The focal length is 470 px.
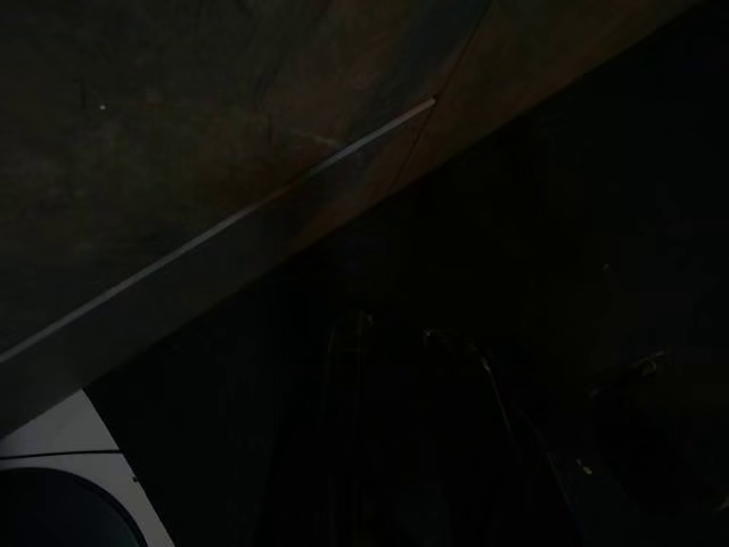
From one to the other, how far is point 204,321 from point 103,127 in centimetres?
47.6

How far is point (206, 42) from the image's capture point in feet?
0.516

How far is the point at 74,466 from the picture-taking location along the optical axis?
0.574 metres

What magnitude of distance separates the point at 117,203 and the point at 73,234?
0.027m

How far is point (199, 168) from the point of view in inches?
9.29

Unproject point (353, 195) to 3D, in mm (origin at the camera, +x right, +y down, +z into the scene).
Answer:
(-17, -84, 506)

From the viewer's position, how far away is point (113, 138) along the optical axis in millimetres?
175

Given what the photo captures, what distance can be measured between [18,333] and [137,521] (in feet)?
1.328

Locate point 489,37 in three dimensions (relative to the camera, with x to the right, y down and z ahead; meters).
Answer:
(0.081, -0.159, 0.311)

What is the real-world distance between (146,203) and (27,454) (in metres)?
0.524

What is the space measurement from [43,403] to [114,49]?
522 millimetres

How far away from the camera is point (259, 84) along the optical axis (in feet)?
0.659

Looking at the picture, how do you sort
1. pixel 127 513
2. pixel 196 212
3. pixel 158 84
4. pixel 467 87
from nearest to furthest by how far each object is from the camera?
pixel 158 84 → pixel 196 212 → pixel 467 87 → pixel 127 513

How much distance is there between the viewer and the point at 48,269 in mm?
239

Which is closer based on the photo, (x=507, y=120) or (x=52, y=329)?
(x=52, y=329)

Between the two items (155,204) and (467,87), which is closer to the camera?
(155,204)

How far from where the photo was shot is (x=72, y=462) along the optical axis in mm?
574

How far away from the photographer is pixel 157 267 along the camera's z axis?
33.0 cm

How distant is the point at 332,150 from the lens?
0.326m

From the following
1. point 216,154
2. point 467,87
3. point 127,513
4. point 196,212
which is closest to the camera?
point 216,154

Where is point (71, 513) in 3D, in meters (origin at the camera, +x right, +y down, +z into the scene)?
(-0.361, 0.292, 0.554)

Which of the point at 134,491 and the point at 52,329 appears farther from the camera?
the point at 134,491

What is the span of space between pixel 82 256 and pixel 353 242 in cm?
41.4
